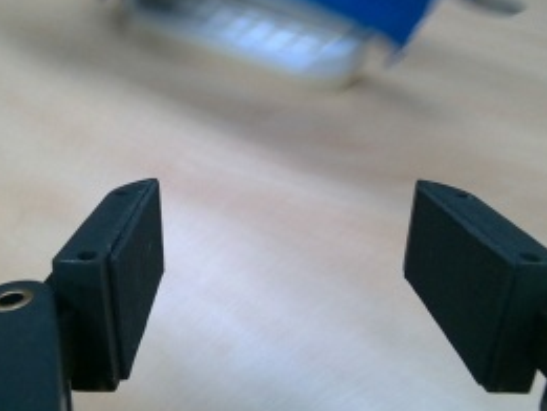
Can you tell how far the point at [493, 372] is from the camera? Answer in centimeters. Roughly is fine. Format: JSON

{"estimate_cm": 8}

At what distance from the camera does the point at [451, 160] appear? Answer in centimeters. Roughly is fine. Format: JSON

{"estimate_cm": 24}

Can you tell how much farther the camera is from the point at [239, 110] than from the point at [193, 238]? Answer in centimeters. Roughly is fine. Format: JSON

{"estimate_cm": 6}

